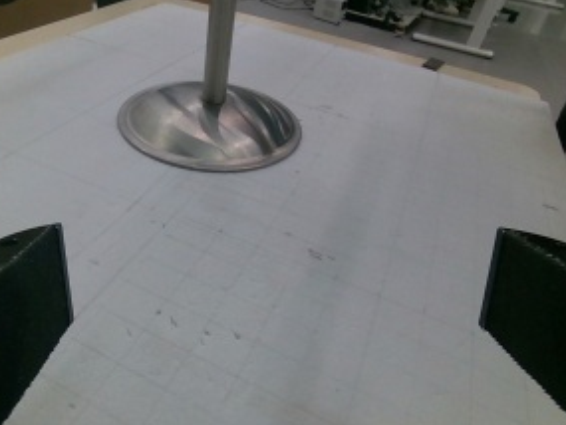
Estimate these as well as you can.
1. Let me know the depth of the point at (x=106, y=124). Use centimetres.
32.5 cm
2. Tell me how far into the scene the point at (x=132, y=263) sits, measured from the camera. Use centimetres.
22.2 cm
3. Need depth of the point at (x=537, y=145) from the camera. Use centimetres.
43.4 cm
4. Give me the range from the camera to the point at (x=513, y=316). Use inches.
2.9 in
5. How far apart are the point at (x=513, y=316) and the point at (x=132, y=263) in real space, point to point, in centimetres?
18.9 cm
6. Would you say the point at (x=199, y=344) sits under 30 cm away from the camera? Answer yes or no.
Yes
